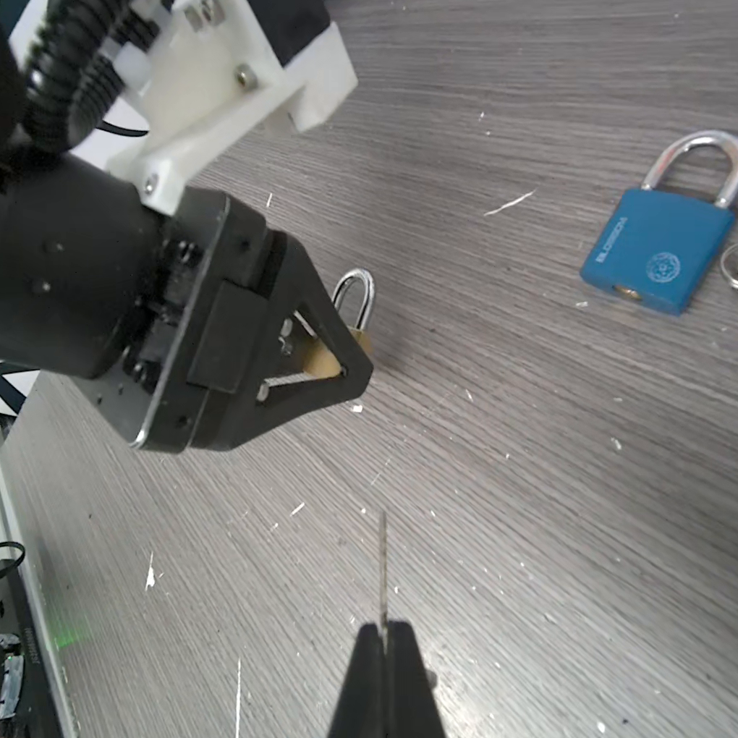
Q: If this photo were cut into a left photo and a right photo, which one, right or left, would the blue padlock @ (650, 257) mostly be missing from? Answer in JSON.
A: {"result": "left"}
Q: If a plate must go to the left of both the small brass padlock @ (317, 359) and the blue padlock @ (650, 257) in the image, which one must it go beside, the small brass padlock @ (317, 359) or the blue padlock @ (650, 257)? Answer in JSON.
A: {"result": "the small brass padlock"}
